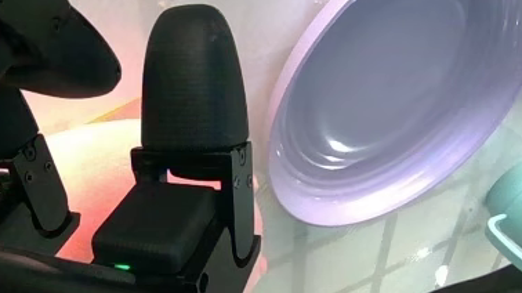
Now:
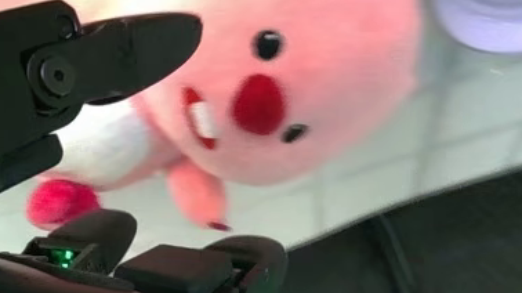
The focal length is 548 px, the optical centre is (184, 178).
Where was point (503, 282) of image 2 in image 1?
out of view
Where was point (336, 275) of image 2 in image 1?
out of view
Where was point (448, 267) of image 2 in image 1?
out of view
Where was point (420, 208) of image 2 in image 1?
out of view
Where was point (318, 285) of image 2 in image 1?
out of view
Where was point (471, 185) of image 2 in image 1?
out of view
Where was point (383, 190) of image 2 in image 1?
out of view
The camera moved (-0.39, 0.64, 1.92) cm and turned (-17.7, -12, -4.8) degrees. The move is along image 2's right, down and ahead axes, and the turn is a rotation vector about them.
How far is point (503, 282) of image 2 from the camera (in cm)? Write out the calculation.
Match in image 1: out of view, so can't triangulate
Depth ~ 75.2 cm
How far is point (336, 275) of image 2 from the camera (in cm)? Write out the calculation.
Match in image 1: out of view, so can't triangulate
Depth ~ 77.1 cm
